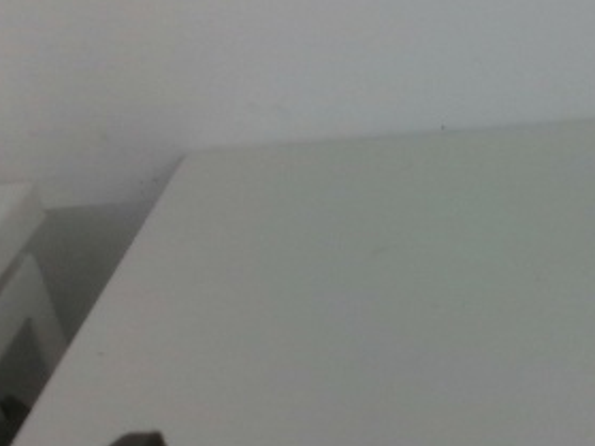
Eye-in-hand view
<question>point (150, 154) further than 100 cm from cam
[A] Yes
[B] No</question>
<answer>[B] No</answer>
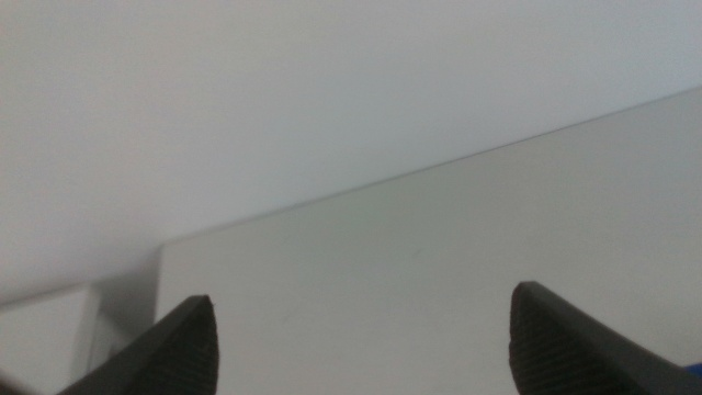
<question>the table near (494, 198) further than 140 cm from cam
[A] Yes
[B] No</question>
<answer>[B] No</answer>
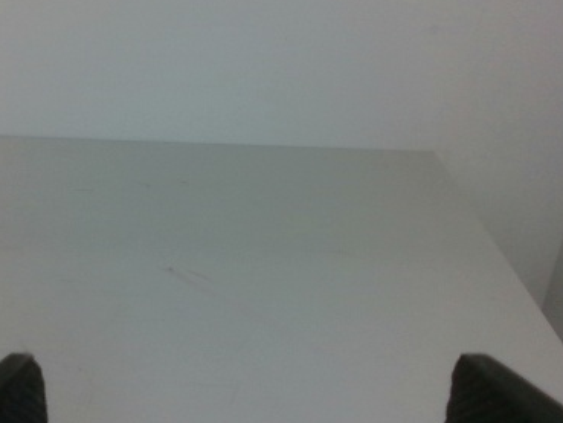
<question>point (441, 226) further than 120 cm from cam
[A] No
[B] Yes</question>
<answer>[A] No</answer>
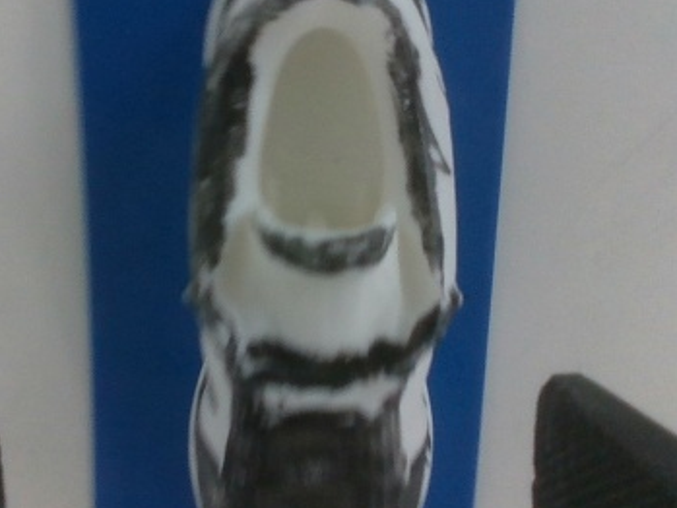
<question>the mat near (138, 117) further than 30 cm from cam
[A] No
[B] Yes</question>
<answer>[A] No</answer>
